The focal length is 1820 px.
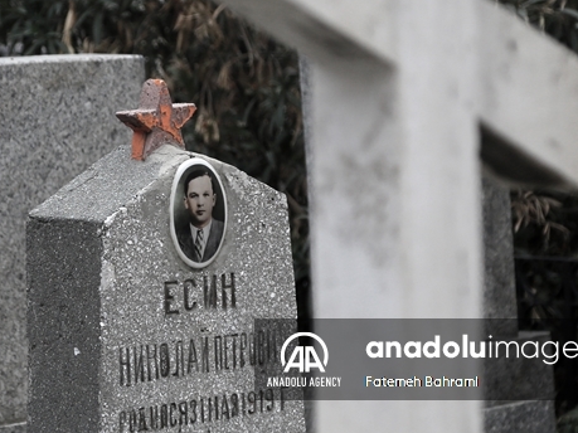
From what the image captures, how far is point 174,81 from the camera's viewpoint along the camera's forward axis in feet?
31.6

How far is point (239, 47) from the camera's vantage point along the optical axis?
31.6 feet

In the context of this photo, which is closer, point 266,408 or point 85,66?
point 266,408

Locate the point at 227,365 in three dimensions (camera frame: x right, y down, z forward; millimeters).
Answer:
(-189, 457, 5558)

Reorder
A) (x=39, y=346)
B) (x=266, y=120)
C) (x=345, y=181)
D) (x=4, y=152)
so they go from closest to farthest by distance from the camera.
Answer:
1. (x=345, y=181)
2. (x=39, y=346)
3. (x=4, y=152)
4. (x=266, y=120)

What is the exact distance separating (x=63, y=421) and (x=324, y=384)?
2688 mm

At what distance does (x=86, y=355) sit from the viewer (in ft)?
17.0

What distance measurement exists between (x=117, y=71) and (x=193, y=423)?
6.31 feet

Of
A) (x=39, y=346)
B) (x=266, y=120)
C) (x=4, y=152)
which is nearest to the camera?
(x=39, y=346)

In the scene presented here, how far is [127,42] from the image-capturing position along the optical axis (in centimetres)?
962

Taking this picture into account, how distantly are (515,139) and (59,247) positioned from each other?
2.79 meters

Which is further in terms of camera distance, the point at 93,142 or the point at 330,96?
the point at 93,142

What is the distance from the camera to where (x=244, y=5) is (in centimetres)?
242

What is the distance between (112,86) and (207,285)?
1.65 m

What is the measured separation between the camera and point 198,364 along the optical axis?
5446 millimetres

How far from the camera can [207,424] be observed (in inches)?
216

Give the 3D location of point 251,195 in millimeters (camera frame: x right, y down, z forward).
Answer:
(-118, -65, 5651)

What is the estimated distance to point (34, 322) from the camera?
532cm

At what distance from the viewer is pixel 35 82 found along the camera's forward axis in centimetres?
672

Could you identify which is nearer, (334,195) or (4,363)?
(334,195)

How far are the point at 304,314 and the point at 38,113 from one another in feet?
9.28

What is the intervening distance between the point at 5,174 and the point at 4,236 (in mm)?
231

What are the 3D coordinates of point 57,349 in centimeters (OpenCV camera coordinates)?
(-68, 39, 528)
